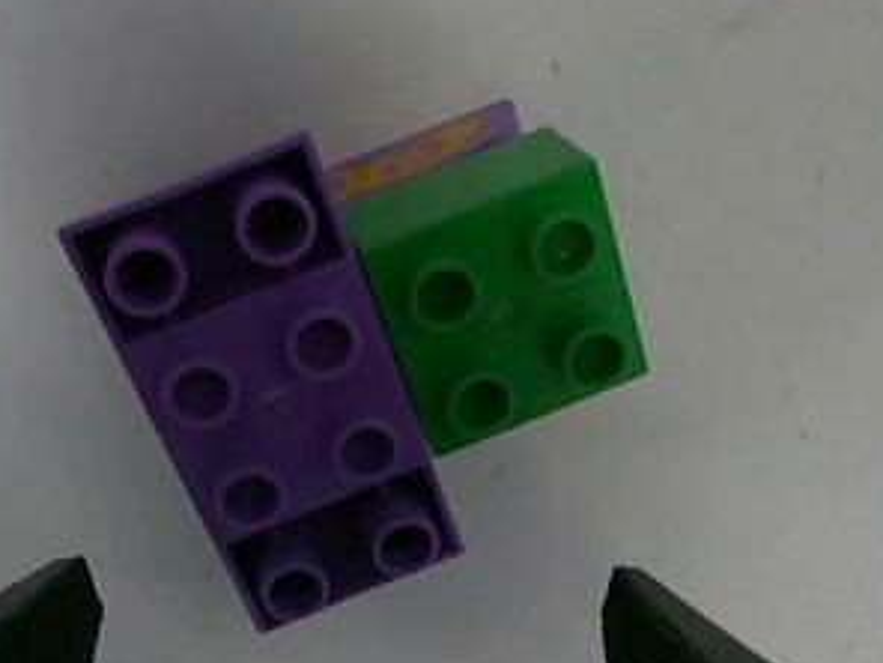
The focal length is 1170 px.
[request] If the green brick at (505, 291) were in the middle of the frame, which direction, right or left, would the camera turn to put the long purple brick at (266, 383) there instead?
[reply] Left
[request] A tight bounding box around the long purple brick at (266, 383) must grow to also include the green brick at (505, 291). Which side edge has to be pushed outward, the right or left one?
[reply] Right
